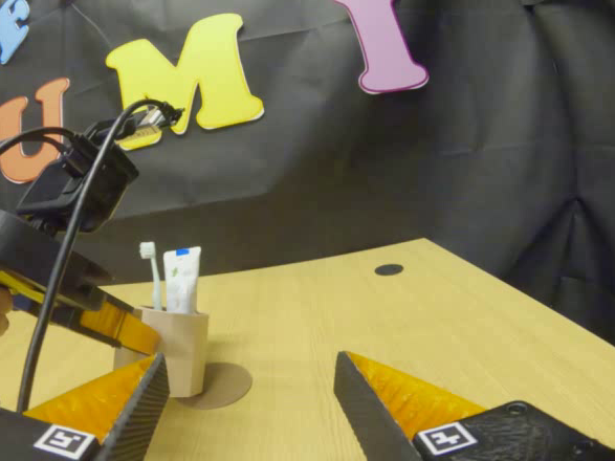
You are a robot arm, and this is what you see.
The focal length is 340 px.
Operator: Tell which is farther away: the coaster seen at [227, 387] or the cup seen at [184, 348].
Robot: The coaster
